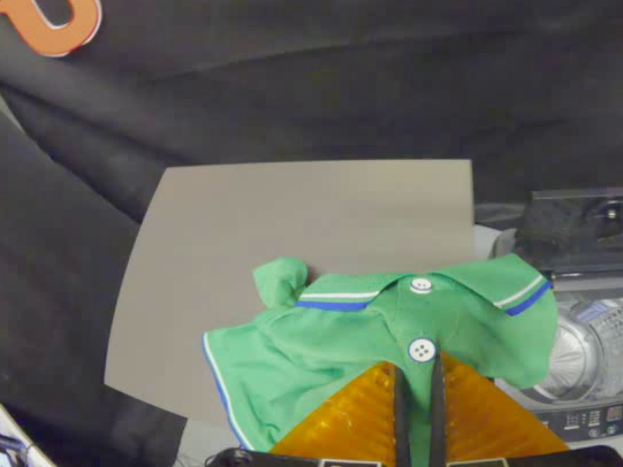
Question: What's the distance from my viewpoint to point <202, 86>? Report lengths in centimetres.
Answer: 68.7 centimetres.

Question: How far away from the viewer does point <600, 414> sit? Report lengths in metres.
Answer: 0.340 metres.

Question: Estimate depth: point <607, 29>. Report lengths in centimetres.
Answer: 39.0 centimetres.

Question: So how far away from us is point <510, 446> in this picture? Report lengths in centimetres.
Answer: 7.0 centimetres.

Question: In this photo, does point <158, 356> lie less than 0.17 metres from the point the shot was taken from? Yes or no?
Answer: No.

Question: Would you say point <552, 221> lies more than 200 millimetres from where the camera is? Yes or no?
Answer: Yes.

